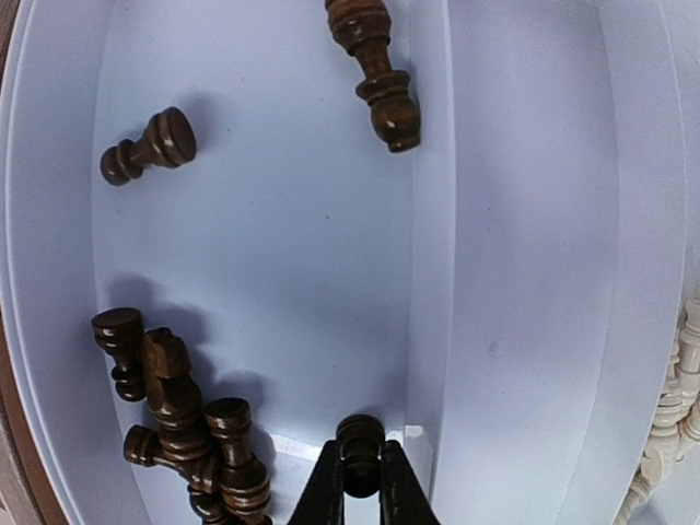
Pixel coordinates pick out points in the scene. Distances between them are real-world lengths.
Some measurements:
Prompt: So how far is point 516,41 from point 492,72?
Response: ~17 millimetres

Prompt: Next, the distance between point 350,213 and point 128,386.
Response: ~84 millimetres

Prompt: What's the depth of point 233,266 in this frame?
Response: ~100 millimetres

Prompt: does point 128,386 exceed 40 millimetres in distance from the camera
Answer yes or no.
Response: yes

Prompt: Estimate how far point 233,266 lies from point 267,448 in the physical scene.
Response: ~61 millimetres

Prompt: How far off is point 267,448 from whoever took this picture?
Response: ~108 millimetres

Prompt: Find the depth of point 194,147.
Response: ~91 millimetres

